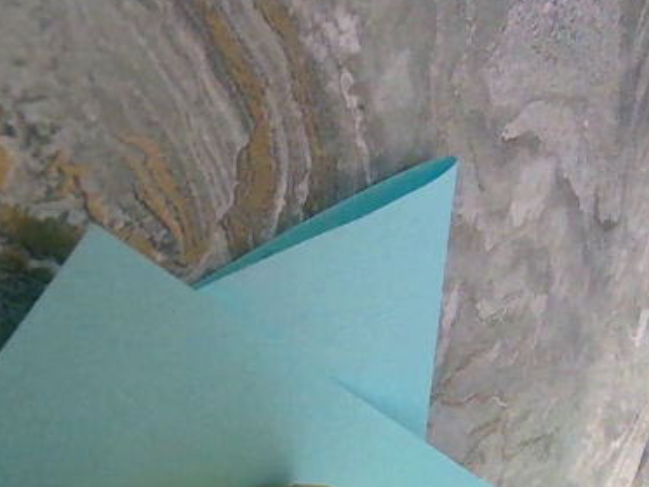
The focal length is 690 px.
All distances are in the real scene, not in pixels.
The distance separating point <194, 117> and point <200, 28> is roughly 0.8 cm.
Looking at point <194, 117> and point <307, 486>, what sits nearer the lens is point <194, 117>.
Of the two, point <559, 327> and point <200, 28>, the farther is point <559, 327>.
